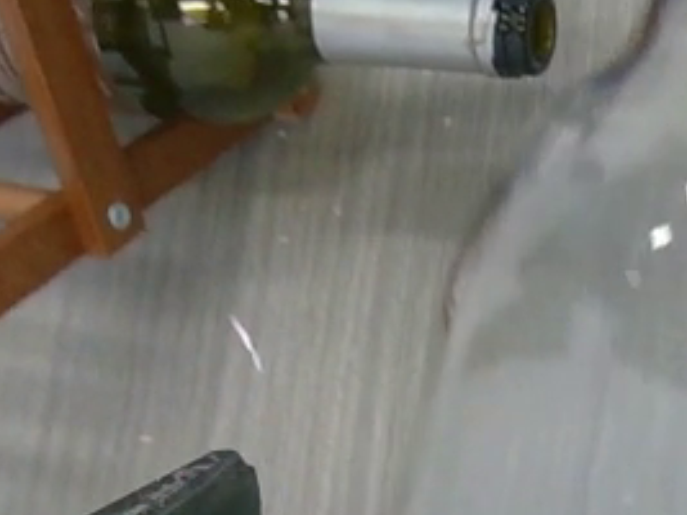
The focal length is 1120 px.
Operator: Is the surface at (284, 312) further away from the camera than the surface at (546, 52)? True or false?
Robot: True.
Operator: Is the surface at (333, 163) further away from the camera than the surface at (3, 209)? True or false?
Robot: True.
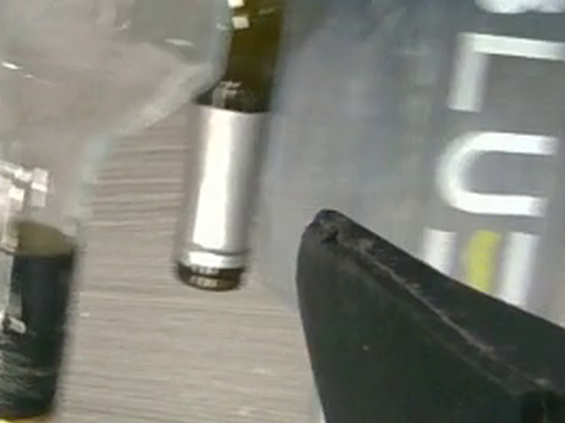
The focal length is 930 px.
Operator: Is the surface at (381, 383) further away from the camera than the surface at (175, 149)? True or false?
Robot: False.
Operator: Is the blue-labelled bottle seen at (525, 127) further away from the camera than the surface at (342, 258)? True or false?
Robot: True.
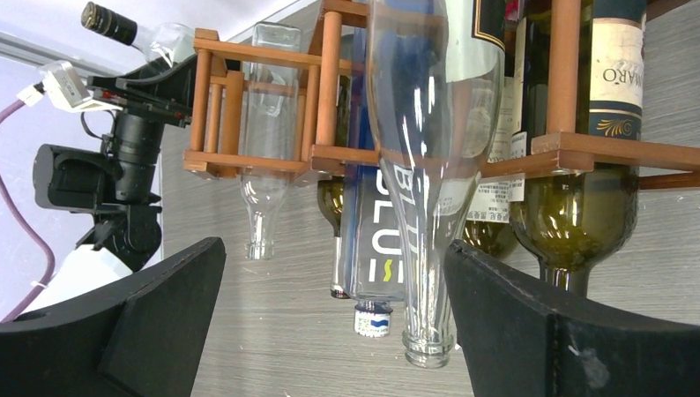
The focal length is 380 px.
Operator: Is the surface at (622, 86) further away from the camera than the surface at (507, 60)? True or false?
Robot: False.
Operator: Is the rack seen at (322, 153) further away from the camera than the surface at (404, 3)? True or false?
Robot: True.
